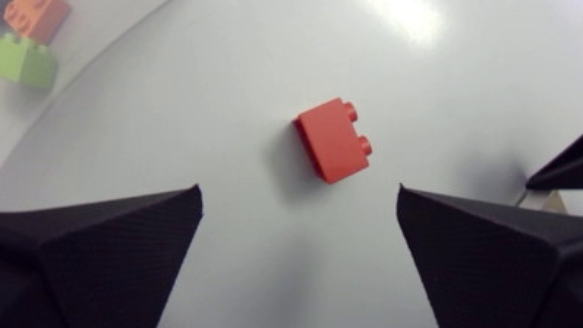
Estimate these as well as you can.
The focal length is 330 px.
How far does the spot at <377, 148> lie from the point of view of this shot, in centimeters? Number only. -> 16.7
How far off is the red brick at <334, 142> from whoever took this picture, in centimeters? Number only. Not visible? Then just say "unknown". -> 13.3
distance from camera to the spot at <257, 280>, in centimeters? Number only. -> 16.8
